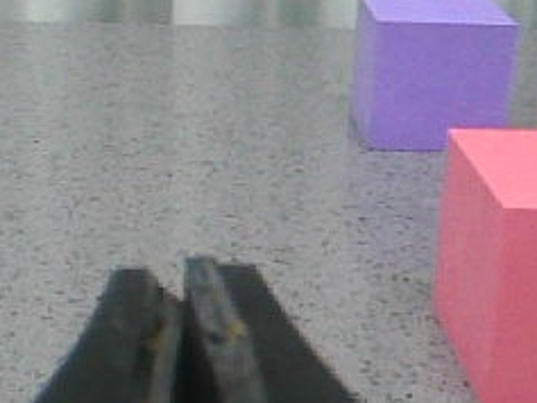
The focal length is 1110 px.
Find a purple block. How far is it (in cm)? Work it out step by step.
Position in the image: (436, 53)
Edges: (355, 69), (513, 73)
Size in the image = √((513 − 355)² + (73 − 69)²) = 158 px
Actual size ≈ 6.9 cm
Distance = focal length × actual size ÷ size in the image = 1110 × 6.9 ÷ 158 = 48.5 cm
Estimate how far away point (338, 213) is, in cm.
42.2
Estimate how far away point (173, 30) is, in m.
0.687
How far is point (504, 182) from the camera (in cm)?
29.7
